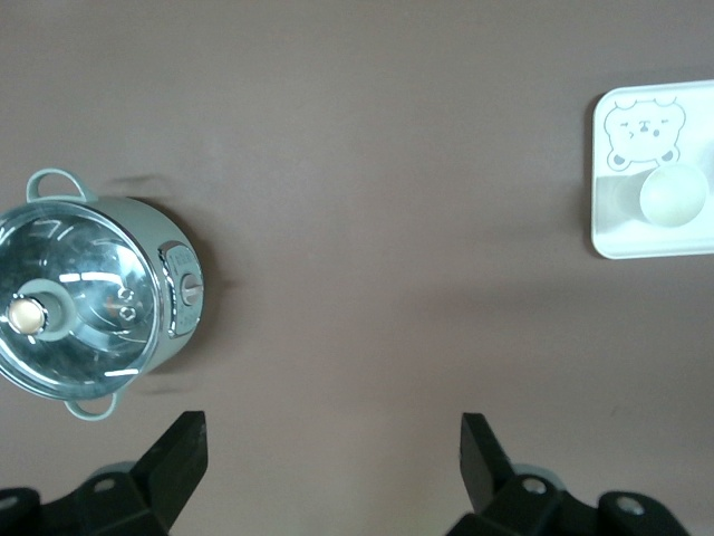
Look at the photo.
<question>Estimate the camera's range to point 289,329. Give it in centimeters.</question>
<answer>roughly 63.6 cm</answer>
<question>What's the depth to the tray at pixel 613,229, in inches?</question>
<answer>roughly 22.9 in</answer>
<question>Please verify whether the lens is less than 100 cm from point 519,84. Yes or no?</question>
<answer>yes</answer>
